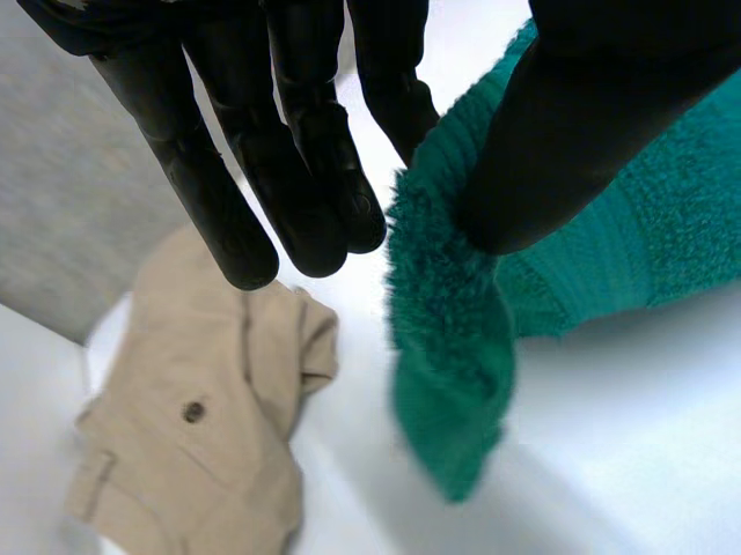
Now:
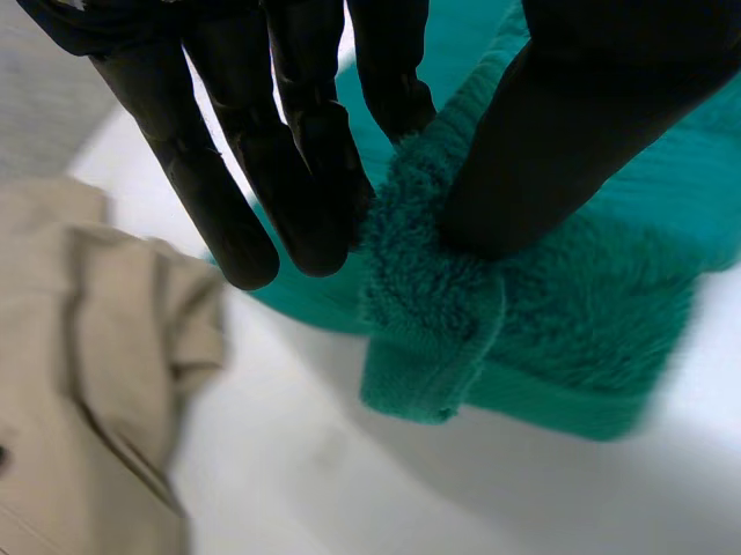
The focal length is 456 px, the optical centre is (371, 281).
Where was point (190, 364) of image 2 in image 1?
[312, 374]
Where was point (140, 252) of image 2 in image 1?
[291, 294]
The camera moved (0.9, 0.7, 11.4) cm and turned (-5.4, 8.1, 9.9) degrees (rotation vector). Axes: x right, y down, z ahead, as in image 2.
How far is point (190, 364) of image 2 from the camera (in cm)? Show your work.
Same point in image 1: (312, 374)
Lens distortion: small
Without the rotation = (312, 374) rotated by (5.4, -8.1, -9.9) degrees = (260, 346)
Shift in x = 260 − 190 = 70 px
Pixels from centre = 260 − 371 = -111 px
Depth = (focal length × move right − pixels from centre × move ahead) ÷ shift = (456 × 0.9 − (-111) × 11.4) ÷ 70 = (410.4 − (-1265.4)) ÷ 70 = 1675.8 ÷ 70 = 23.9 cm
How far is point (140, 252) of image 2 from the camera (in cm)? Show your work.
Same point in image 1: (291, 294)
Lens distortion: small
Without the rotation = (291, 294) rotated by (5.4, -8.1, -9.9) degrees = (222, 271)
Shift in x = 222 − 140 = 82 px
Pixels from centre = 222 − 371 = -149 px
Depth = (focal length × move right − pixels from centre × move ahead) ÷ shift = (456 × 0.9 − (-149) × 11.4) ÷ 82 = (410.4 − (-1698.6)) ÷ 82 = 2109 ÷ 82 = 25.7 cm
